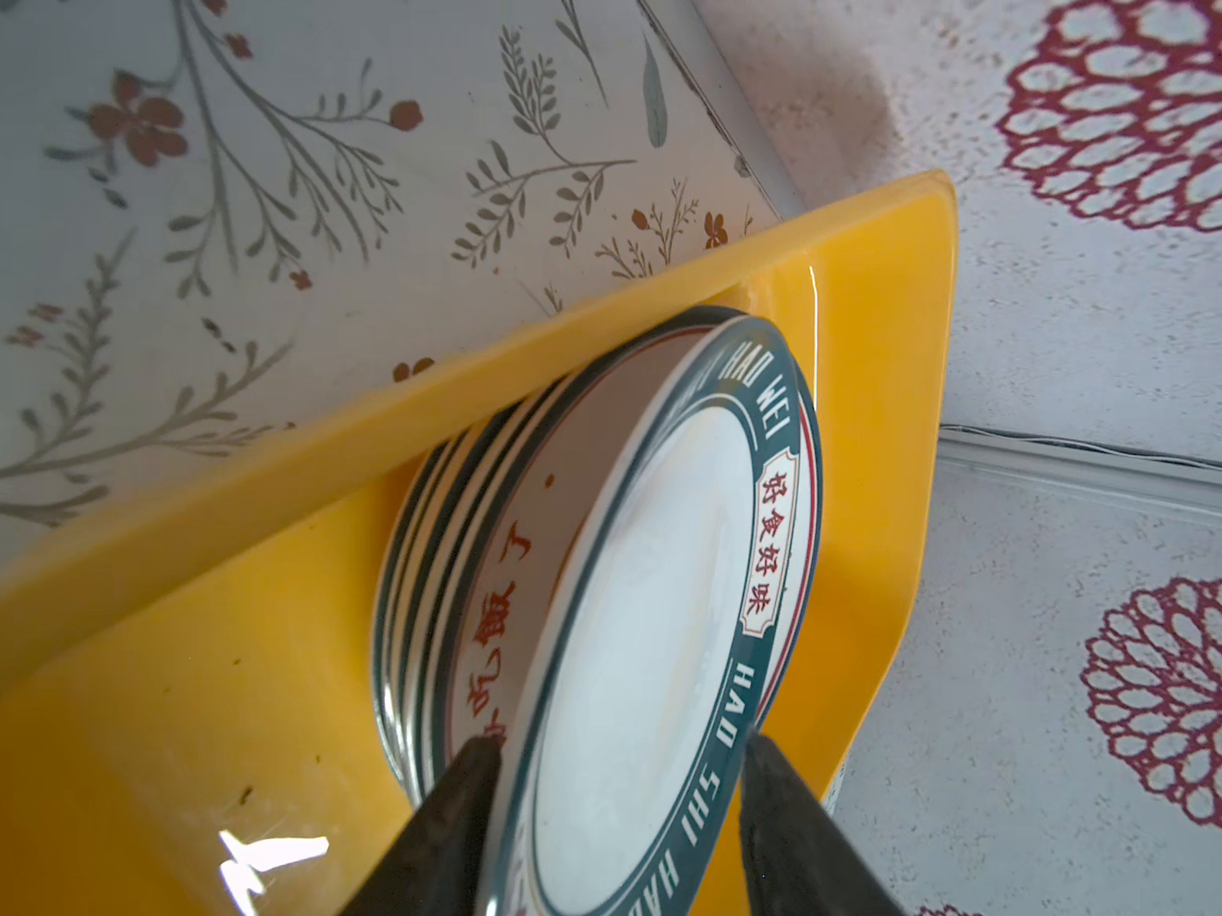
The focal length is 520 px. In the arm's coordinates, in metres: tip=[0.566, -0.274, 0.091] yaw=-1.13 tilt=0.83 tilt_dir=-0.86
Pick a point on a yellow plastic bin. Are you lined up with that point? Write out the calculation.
Yellow plastic bin: at (140, 686)
Spot straight below the gripper: (398, 597)
Offset right in the picture ≈ -0.055 m
Offset up in the picture ≈ 0.003 m
Picture right, in the arm's axes = (cos(yaw), sin(yaw)) = (cos(-1.13), sin(-1.13)) = (0.427, -0.904)
Picture up, in the arm's axes = (-sin(yaw), cos(yaw)) = (0.904, 0.427)
Move = offset right * picture right + offset up * picture up = -0.055 * (0.427, -0.904) + 0.003 * (0.904, 0.427) = (-0.021, 0.051) m
New position = tip + move = (0.566, -0.274) + (-0.021, 0.051) = (0.545, -0.223) m
Distance to move = sqrt((-0.021)^2 + 0.051^2) = 0.055 m
Lined up (within 0.02 m)? 0.055 >= 0.02, so no
